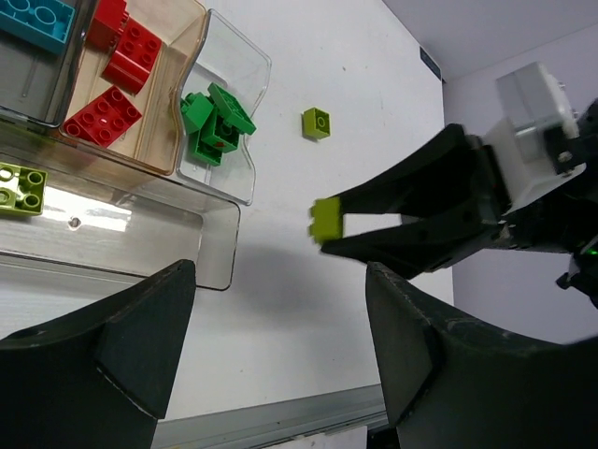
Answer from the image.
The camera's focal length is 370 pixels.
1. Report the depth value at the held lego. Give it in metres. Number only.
0.29
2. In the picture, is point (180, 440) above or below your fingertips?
below
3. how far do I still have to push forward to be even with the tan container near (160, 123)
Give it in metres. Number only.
0.20
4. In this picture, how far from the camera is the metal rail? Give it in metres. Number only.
0.41
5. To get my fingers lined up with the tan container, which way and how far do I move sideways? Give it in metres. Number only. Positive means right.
-0.12
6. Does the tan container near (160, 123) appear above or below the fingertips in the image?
above
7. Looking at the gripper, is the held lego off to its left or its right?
right
